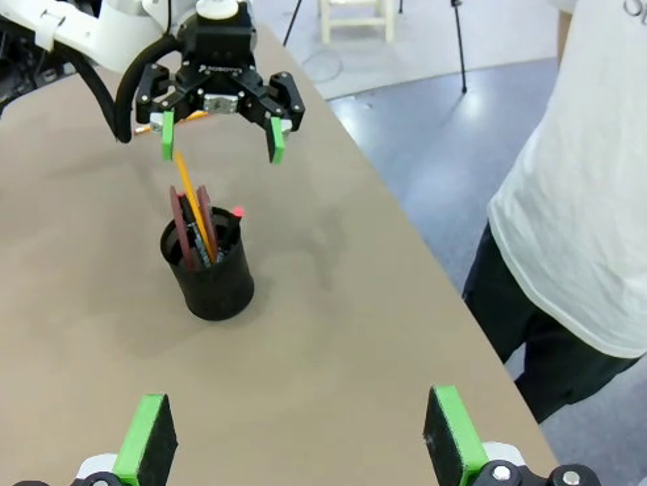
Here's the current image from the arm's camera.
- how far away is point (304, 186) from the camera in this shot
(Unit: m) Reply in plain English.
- The distance between the lens and point (304, 186) is 0.644 meters.
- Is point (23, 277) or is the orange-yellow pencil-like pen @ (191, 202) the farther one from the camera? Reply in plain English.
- From the camera's viewpoint, the farther of point (23, 277) and the orange-yellow pencil-like pen @ (191, 202) is point (23, 277).
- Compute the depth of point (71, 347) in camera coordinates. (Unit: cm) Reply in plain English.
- In camera coordinates, point (71, 347) has a depth of 49.5 centimeters.
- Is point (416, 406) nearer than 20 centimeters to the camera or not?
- nope
